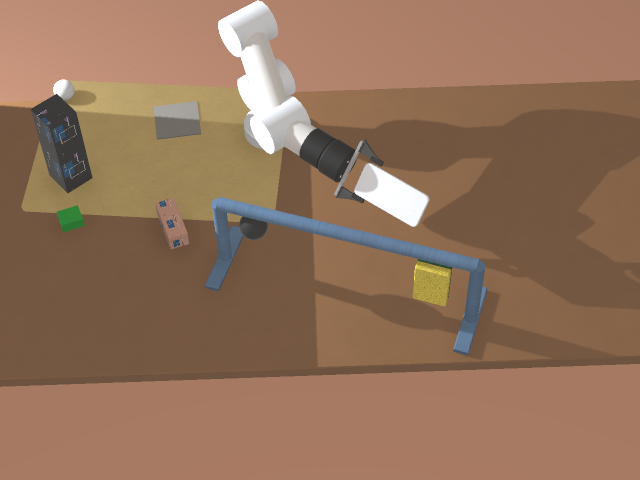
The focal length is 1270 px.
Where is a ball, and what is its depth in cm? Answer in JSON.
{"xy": [64, 89], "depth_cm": 282.3}
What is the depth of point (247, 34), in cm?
255.8
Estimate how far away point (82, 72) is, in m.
3.84
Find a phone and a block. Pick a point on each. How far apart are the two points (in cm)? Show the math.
Phone: at (391, 194), depth ≈ 246.7 cm
Block: at (70, 218), depth ≈ 262.3 cm
Gap across the image ≈ 65.6 cm
Depth gap = 262.3 - 246.7 = 15.6 cm
Straight-line distance = sqrt(gap across the image^2 + depth gap^2) = sqrt(65.6^2 + 15.6^2) = 67.4 cm
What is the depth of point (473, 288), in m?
2.37
